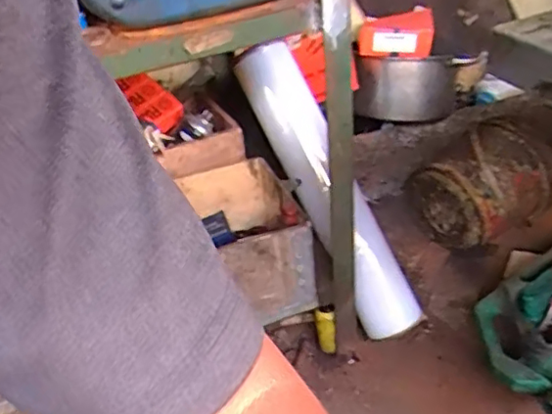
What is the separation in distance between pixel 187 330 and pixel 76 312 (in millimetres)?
39

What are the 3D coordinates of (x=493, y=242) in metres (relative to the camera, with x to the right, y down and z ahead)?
(0.406, 0.066, 1.152)

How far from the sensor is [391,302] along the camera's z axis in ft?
3.285

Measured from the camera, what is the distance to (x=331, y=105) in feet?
2.515

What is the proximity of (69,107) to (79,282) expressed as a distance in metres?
0.059

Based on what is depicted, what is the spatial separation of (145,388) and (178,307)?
0.030 metres

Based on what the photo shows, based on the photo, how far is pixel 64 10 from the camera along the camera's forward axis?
0.212m

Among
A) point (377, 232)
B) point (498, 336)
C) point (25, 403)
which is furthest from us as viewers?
point (377, 232)

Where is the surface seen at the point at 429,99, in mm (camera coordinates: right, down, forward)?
(295, -208, 1187)

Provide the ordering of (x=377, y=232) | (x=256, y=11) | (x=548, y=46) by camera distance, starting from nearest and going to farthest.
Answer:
1. (x=548, y=46)
2. (x=256, y=11)
3. (x=377, y=232)

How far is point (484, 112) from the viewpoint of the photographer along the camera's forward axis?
1.275 m

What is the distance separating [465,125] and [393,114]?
0.510ft

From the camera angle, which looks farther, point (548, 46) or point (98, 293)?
point (548, 46)

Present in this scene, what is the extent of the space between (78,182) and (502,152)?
1.022m

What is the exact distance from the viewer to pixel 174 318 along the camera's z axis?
215mm

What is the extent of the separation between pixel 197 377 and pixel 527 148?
993 mm

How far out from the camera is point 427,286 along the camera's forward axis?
1.080 metres

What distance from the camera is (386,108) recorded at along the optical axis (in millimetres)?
1150

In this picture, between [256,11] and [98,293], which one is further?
[256,11]

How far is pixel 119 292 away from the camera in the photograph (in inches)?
8.31

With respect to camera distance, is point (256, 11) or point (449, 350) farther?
point (449, 350)

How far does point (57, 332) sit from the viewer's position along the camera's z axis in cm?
20.6

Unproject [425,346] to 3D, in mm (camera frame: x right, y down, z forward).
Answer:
(244, 229, 1013)
